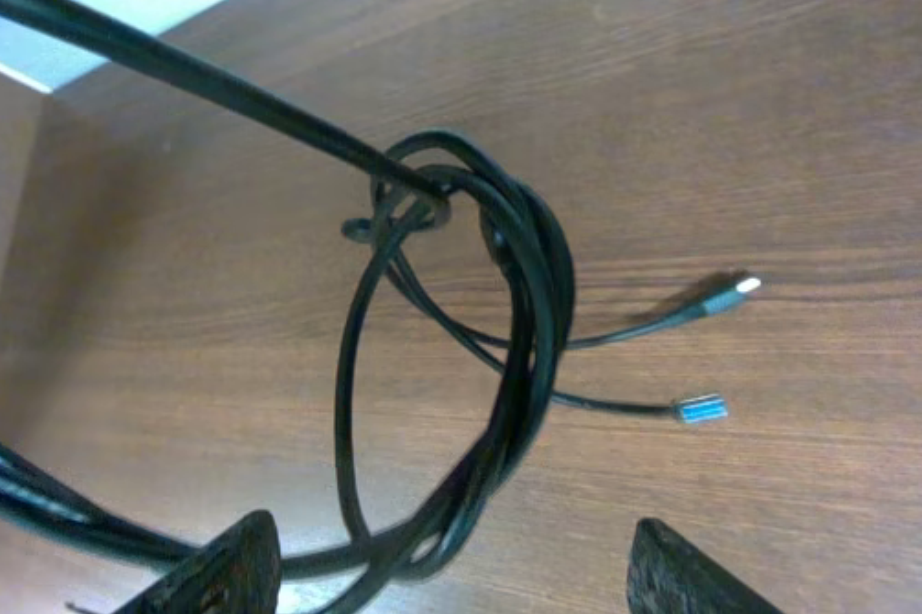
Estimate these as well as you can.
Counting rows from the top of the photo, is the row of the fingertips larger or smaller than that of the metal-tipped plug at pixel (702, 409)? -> larger
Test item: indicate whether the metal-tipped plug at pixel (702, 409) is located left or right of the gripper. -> right
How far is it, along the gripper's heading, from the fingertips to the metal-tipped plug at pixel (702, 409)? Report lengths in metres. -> 0.209
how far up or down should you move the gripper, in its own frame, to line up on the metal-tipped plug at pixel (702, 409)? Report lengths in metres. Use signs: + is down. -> 0.107
